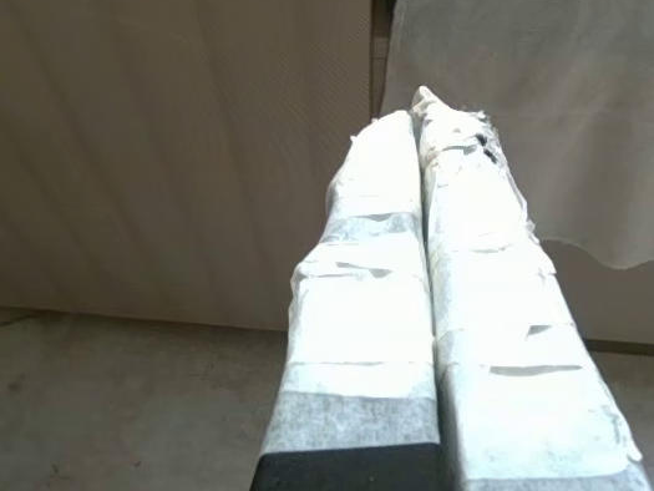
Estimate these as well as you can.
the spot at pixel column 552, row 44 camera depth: 34.3 cm
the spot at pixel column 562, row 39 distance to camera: 34.0 cm
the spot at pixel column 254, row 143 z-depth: 41.9 cm
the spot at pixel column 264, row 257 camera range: 55.4 cm
